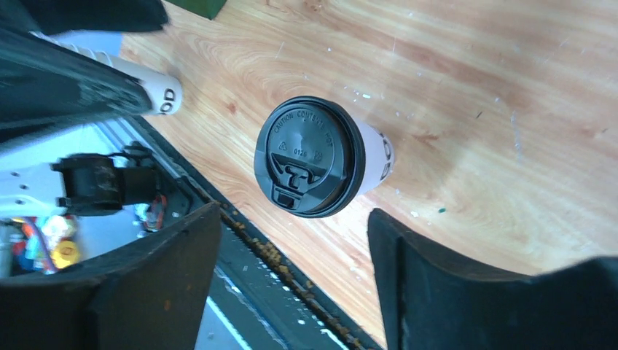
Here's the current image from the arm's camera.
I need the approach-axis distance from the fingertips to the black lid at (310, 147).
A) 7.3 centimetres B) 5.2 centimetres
A)
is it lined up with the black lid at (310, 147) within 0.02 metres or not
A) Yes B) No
B)
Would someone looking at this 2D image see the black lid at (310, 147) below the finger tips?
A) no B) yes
A)
